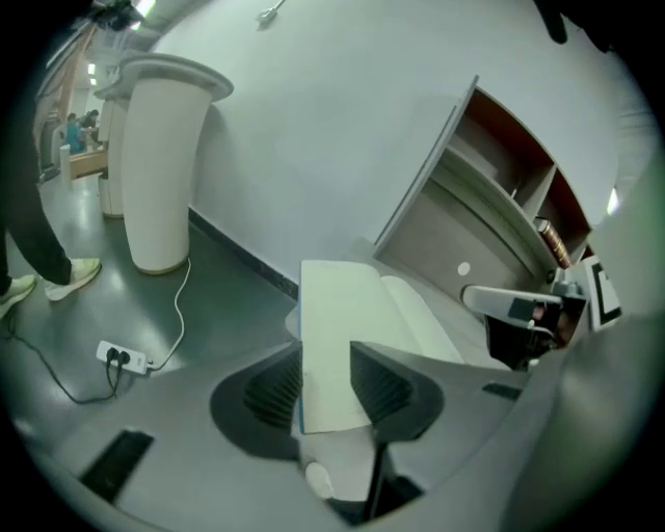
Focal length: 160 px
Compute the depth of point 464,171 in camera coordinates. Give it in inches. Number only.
11.6
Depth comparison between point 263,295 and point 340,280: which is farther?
point 263,295
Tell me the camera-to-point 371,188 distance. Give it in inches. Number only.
18.2
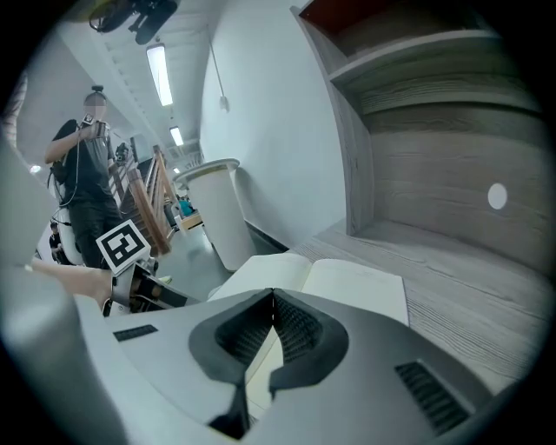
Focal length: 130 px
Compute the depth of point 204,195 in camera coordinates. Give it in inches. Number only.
28.3
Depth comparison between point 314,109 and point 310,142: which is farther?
point 310,142
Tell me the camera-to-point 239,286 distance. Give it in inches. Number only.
8.5
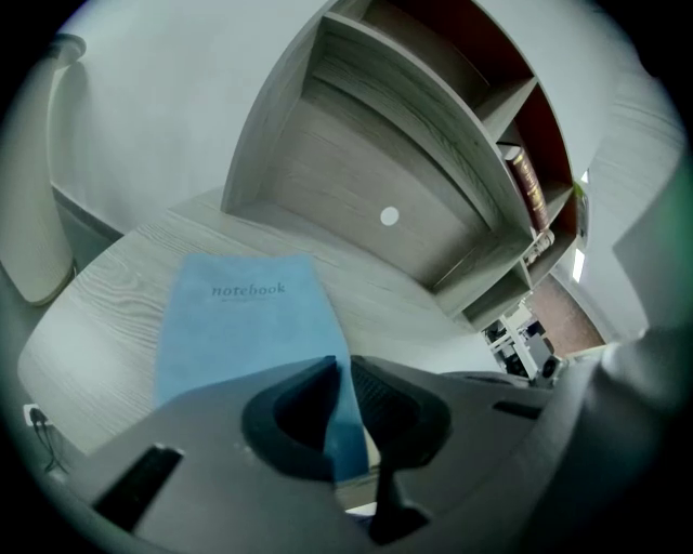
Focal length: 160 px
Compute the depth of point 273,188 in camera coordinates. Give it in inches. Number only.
12.5
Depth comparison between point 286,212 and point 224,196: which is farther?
point 286,212
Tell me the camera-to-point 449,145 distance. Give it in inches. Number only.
9.9
